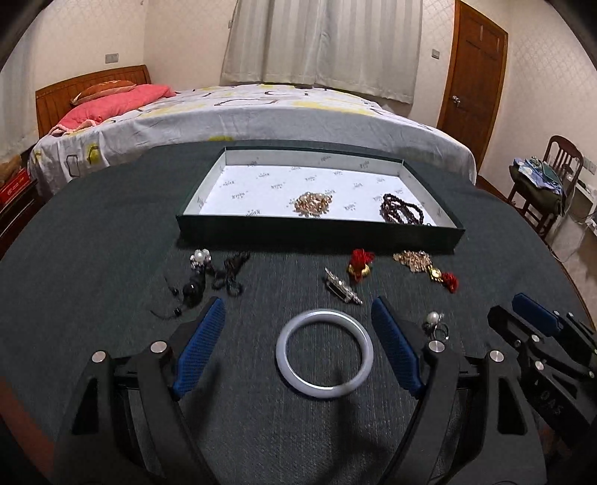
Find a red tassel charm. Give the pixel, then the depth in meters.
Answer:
[360,263], 0.203 meters

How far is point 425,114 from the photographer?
5.705ft

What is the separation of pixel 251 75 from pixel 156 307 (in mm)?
2018

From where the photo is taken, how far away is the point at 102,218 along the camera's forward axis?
0.245 meters

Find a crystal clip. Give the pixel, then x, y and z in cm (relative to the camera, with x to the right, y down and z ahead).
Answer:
(342, 289), at (3.7, 4.1, 18.8)

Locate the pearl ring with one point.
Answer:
(434,324)

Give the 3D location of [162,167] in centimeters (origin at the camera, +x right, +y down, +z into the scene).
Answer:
(-26.2, -14.2, 37.0)

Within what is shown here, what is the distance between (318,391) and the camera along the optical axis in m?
0.122

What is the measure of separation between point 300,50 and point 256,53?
1.182 ft

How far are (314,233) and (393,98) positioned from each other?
2.040 meters

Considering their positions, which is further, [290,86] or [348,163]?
[290,86]

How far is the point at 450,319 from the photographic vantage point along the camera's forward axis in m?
0.174

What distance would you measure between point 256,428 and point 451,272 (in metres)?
0.245

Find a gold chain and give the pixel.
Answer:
(412, 258)

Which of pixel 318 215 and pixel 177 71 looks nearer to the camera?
pixel 318 215

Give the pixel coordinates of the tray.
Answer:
(316,232)

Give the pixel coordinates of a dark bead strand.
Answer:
[403,210]

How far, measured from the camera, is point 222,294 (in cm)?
18.2

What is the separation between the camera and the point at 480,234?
0.945ft

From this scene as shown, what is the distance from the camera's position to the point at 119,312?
0.150 meters

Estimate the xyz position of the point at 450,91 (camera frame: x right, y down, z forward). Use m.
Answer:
(1.487, -1.467, 1.519)

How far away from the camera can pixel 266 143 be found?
0.539 meters

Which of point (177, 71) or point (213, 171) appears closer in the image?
point (213, 171)
